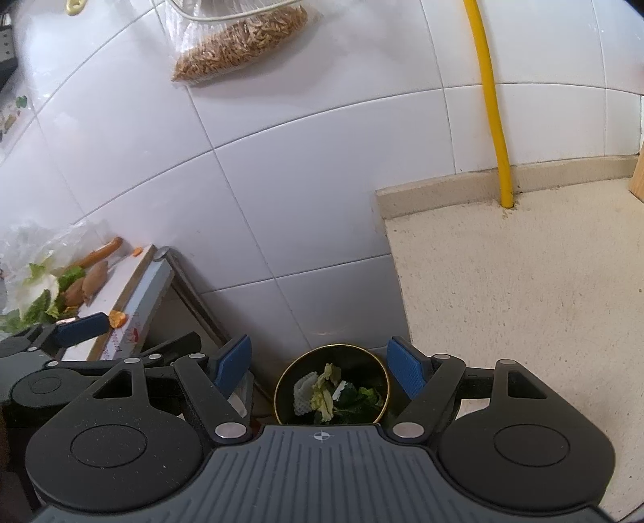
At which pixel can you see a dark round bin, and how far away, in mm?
(281, 386), 604 mm

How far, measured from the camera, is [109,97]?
1.062 feet

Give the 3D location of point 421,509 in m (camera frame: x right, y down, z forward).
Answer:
(0.016, 0.038, 0.035)

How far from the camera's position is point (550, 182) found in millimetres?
367

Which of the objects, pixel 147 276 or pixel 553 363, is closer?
pixel 553 363

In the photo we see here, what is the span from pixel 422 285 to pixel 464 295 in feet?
0.157

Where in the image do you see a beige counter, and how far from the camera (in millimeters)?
(523, 281), 267 millimeters

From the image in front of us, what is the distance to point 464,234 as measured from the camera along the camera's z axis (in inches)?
13.99

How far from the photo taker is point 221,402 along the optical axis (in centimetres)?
6.6

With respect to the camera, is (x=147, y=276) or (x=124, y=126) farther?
(x=147, y=276)

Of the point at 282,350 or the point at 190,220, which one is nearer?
the point at 190,220

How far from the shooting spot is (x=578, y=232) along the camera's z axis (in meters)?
0.285

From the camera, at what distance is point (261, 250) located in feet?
1.657

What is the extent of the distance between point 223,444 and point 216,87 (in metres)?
0.420

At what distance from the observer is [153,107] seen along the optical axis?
1.131ft

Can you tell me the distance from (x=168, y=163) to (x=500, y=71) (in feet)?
1.674

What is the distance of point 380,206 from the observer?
1.400 ft

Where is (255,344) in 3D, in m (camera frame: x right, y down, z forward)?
(-0.153, 0.166, 0.671)

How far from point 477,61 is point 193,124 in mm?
408

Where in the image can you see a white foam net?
(304,392)
